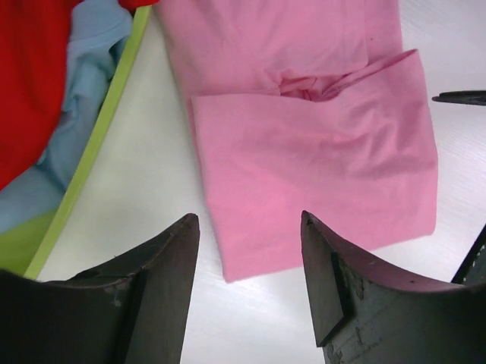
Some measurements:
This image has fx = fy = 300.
> Still short of the pink cloth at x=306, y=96 after the jaws advance 9.2 centimeters straight ahead?
yep
> gripper has to go right for the pink cloth?
yep
